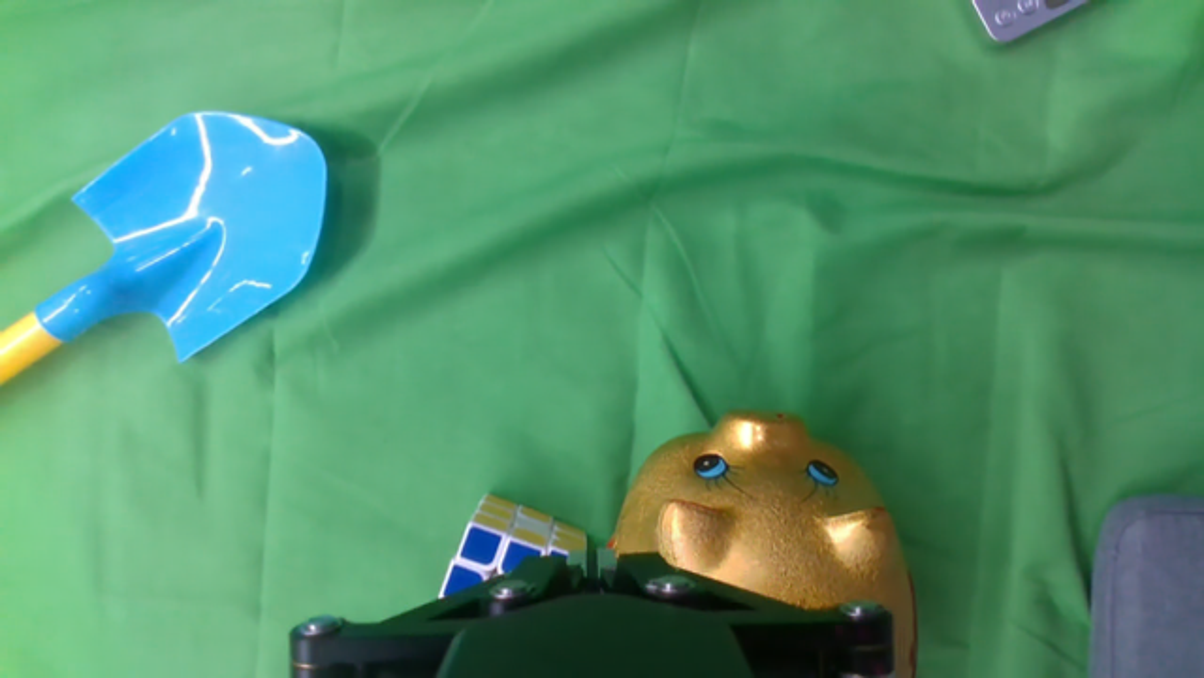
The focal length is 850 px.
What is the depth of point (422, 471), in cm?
42.2
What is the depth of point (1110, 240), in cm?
42.2
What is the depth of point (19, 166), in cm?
42.1
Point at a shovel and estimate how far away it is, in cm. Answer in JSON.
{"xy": [207, 204], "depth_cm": 41.2}
